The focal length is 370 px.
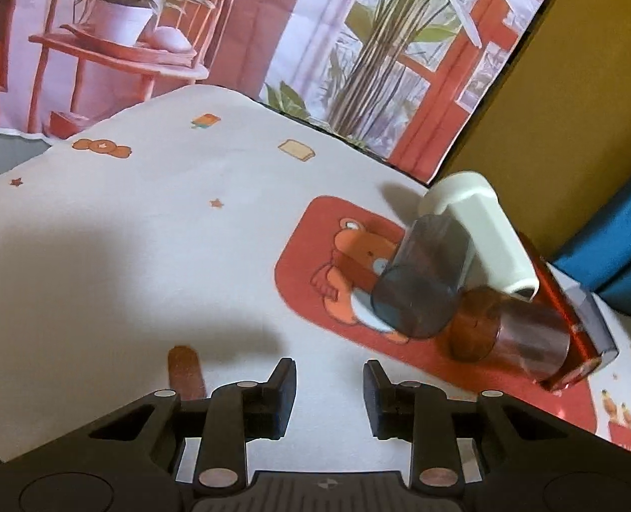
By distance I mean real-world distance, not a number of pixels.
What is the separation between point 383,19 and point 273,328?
570mm

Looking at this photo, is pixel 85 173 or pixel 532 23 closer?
pixel 85 173

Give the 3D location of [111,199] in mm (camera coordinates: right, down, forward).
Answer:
(-161, -47, 263)

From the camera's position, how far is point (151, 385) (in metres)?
0.18

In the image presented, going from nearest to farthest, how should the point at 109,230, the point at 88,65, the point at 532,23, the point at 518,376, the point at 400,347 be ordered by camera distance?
1. the point at 109,230
2. the point at 400,347
3. the point at 518,376
4. the point at 532,23
5. the point at 88,65

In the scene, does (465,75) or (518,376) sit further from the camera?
(465,75)

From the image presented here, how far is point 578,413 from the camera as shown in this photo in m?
0.29

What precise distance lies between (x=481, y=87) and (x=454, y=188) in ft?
1.31

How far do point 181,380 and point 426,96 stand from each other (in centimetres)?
63.7

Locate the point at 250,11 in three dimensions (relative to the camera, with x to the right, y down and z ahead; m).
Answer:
(-0.118, -0.435, 0.556)

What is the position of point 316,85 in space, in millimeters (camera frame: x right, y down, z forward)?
(-1, -315, 644)

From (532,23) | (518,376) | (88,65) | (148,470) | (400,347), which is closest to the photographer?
(148,470)

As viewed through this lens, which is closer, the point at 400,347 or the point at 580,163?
the point at 400,347

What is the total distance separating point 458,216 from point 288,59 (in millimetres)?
460

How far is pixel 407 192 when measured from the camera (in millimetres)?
471

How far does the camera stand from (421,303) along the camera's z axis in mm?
257

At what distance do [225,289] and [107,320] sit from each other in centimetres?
8.2

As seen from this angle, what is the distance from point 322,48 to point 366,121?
16.6 centimetres

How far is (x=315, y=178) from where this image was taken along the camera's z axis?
403mm

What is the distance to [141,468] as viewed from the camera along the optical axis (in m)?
0.06

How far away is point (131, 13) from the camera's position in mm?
540

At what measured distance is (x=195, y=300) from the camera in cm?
23.1

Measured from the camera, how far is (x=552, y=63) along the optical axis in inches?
19.42
